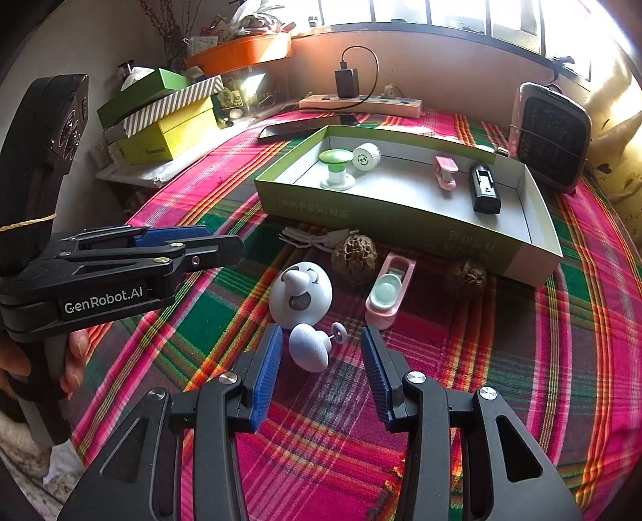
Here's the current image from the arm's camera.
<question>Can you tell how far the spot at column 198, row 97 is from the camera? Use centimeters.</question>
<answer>35.3</answer>
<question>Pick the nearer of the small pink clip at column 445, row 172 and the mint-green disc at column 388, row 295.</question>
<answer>mint-green disc</answer>
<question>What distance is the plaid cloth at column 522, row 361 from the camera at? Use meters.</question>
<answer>0.105</answer>
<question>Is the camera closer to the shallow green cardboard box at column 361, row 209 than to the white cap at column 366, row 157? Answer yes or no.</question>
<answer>yes</answer>
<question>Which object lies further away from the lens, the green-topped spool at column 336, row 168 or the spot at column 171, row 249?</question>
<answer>green-topped spool at column 336, row 168</answer>
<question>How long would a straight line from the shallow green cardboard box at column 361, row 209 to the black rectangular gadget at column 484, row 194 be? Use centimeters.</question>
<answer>11.9</answer>
